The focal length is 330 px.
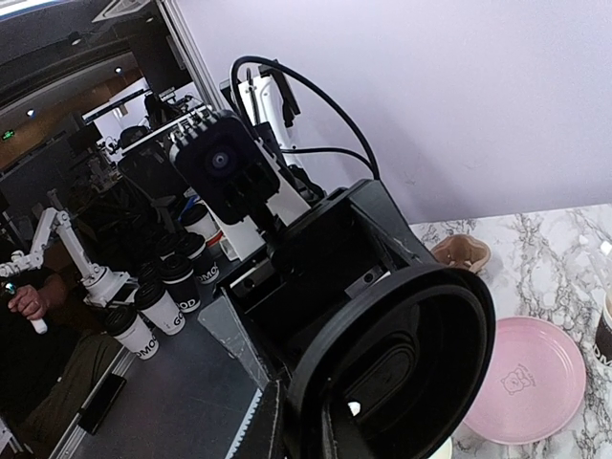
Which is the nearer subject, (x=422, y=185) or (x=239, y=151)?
(x=239, y=151)

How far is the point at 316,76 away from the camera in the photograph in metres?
0.67

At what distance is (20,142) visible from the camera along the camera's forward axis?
2.83m

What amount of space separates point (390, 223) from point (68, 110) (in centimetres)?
458.0

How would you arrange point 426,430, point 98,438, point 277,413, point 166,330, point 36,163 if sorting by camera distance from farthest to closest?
1. point 36,163
2. point 166,330
3. point 98,438
4. point 426,430
5. point 277,413

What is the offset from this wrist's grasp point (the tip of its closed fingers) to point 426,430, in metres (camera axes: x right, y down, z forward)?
(0.050, 0.030, 0.015)

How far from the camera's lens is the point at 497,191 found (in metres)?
0.66

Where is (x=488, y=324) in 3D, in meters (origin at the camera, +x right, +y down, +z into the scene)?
(0.068, 0.035, 0.102)

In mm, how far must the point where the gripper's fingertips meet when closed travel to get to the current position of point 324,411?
21

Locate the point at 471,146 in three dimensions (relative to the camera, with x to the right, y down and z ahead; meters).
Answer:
(0.373, -0.173, 0.629)

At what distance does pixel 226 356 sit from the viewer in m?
0.61

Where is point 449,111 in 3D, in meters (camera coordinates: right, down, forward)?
(0.313, -0.239, 0.604)

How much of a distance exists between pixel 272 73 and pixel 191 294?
0.54 m

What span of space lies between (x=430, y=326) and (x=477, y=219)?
0.65 metres

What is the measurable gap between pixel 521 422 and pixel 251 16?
0.87m

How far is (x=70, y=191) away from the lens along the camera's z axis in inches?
105.71

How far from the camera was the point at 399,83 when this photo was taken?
2.012 feet

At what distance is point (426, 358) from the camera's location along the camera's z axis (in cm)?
11.7

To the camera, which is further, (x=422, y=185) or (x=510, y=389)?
(x=422, y=185)

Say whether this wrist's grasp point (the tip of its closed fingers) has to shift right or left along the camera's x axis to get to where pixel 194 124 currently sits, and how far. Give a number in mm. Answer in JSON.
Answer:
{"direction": "left", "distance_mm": 47}

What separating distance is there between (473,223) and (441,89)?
0.29 meters

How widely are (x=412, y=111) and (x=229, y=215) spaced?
596 mm

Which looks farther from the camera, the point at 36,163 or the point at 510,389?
the point at 36,163

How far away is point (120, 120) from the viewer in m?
3.39

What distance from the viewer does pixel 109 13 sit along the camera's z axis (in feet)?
10.07

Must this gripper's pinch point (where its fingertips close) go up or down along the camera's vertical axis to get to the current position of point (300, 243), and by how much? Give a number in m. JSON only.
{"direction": "up", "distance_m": 0.044}

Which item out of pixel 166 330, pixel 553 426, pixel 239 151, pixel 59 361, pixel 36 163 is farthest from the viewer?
pixel 36 163
